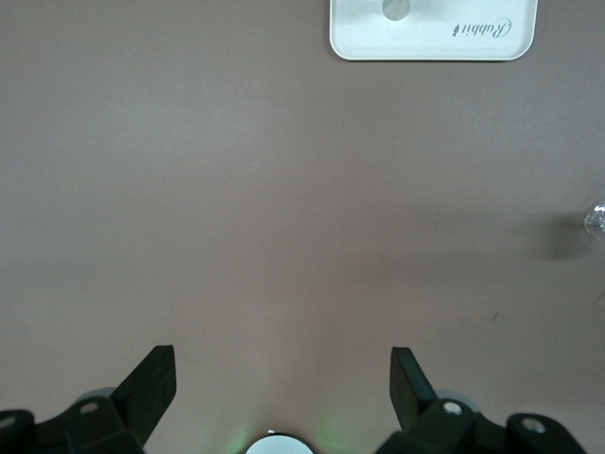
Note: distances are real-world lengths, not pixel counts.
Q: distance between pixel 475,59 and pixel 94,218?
About 680 millimeters.
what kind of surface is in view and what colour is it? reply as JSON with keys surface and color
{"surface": "smooth, plain flat surface", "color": "greyish beige"}
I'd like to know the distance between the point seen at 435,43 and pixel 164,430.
About 840 millimeters.
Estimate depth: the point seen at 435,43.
About 562 millimeters.
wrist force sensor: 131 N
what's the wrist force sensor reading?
131 N
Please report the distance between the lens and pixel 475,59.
About 565 millimeters.
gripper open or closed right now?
The gripper is open, with its two fingers well apart.
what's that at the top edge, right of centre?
white rounded-corner object with script lettering
